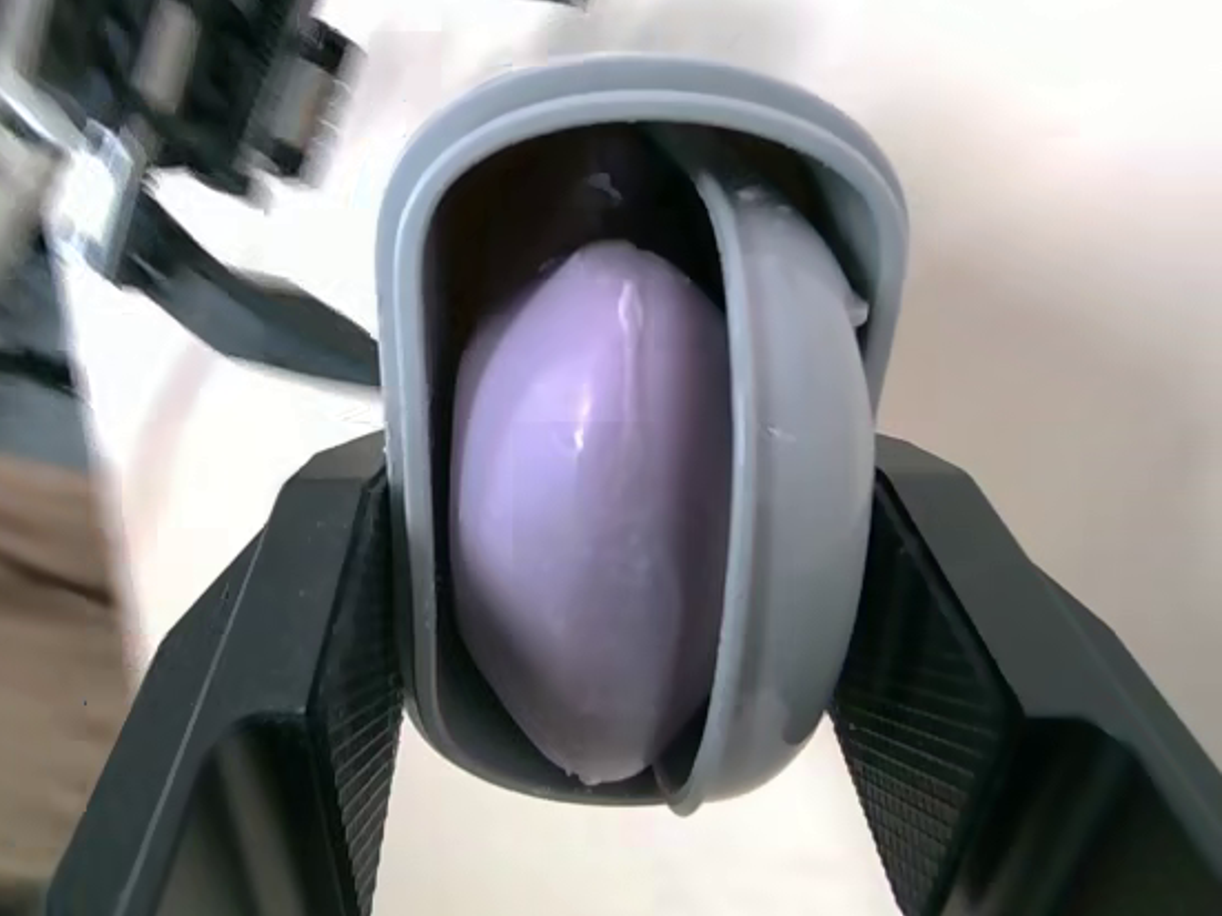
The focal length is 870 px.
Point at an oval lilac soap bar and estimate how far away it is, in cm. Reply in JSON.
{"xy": [593, 440], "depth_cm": 6.0}
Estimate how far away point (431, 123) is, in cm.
6.5
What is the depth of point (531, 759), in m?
0.08
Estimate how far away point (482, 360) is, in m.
0.07
